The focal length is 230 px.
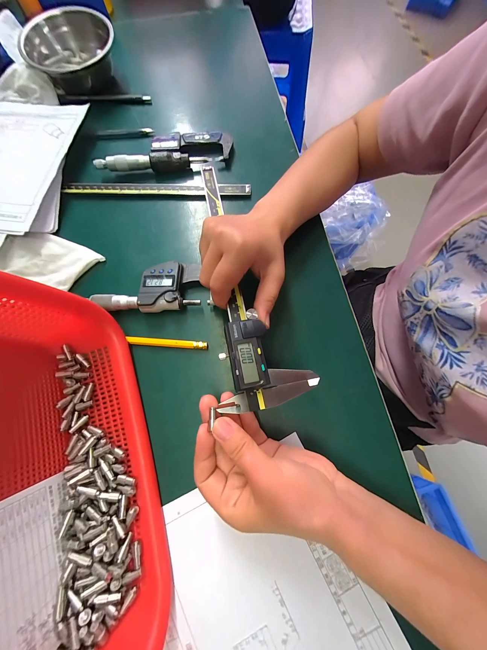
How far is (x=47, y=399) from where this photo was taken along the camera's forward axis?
0.232 meters

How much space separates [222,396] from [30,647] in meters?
0.202

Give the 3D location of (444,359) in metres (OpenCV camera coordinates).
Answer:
(0.178, 0.031, 0.204)

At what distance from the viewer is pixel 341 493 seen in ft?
0.531

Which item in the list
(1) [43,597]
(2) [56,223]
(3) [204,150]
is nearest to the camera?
(1) [43,597]

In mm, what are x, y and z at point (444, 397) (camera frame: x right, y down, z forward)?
(182, 66, 209)

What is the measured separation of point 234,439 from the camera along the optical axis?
168mm

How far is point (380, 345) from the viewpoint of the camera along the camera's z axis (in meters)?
0.331

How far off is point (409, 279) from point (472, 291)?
5.4 centimetres

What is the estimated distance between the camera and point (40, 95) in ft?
1.046

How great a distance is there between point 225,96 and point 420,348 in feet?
2.352

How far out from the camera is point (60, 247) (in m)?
0.283

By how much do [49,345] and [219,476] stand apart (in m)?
0.207

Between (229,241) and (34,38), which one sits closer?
(229,241)

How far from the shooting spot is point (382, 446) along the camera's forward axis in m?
0.218

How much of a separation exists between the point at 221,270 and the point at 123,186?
22.2 centimetres

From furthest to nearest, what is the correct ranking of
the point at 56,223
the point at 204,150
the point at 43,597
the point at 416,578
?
the point at 204,150 → the point at 56,223 → the point at 43,597 → the point at 416,578

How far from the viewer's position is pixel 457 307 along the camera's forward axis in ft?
0.608

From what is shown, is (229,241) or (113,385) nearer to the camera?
(229,241)

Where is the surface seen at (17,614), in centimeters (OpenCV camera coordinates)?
(-15.0, 19.2, 15.3)

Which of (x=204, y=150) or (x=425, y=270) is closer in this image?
(x=425, y=270)

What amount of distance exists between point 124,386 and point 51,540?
0.125m

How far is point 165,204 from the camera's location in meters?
0.303
